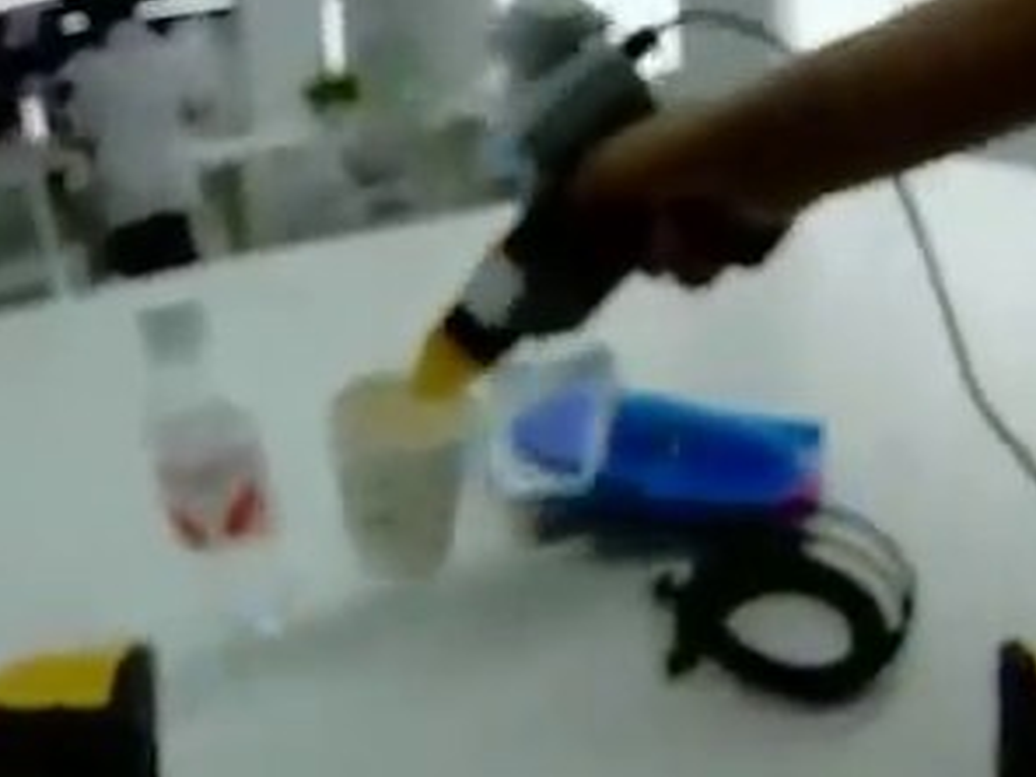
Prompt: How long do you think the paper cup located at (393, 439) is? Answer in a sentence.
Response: It's 99 mm long.

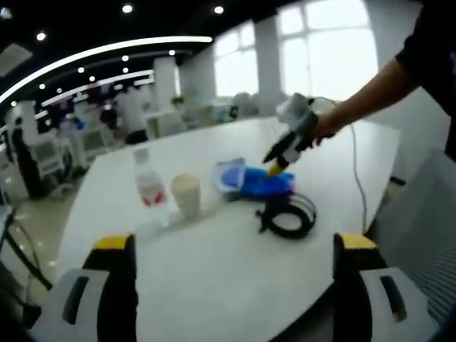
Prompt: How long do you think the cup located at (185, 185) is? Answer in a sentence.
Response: It's 98 mm long.

